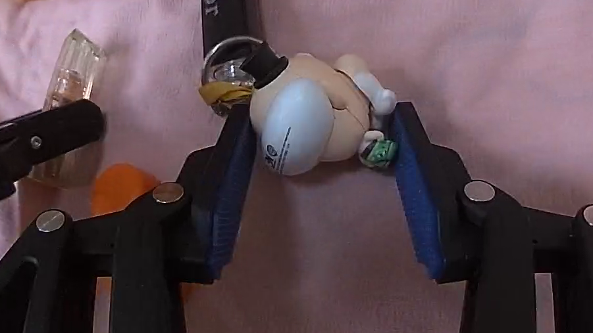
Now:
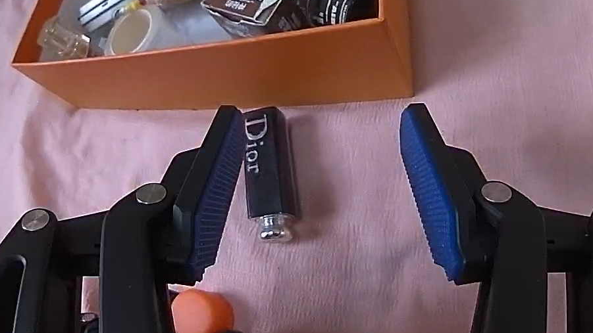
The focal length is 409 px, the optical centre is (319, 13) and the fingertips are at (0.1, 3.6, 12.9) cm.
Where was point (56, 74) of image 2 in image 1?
out of view
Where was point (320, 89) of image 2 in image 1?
out of view
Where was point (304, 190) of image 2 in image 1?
[272, 35]
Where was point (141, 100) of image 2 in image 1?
out of view
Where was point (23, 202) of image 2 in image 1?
out of view
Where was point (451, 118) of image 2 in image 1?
out of view
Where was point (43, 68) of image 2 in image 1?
out of view
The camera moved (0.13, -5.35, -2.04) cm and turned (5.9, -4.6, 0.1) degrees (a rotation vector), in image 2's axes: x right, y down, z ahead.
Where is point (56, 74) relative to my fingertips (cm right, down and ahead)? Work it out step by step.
Match in image 1: out of view, so can't triangulate
Estimated depth ≈ 20.1 cm
Right of the camera ≈ -15.4 cm
Down from the camera ≈ 3.6 cm
From the fingertips = (right, down, depth) - fingertips = (-15.4, 3.6, 20.1) - (0.1, 3.6, 12.9) = (-15.5, 0.0, 7.2) cm
Between the fingers? no
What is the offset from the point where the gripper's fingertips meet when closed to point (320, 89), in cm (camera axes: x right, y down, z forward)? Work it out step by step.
Match in image 1: out of view, so can't triangulate
Estimated depth ≈ 17.4 cm
Right of the camera = (x - centre x) · depth / focal length = (320 - 319) · 17.4 / 409 = 0.0 cm
Down from the camera = (y - centre y) · depth / focal length = (89 - 13) · 17.4 / 409 = 3.2 cm
From the fingertips = (right, down, depth) - fingertips = (0.0, 3.2, 17.4) - (0.1, 3.6, 12.9) = (-0.1, -0.4, 4.5) cm
Between the fingers? no
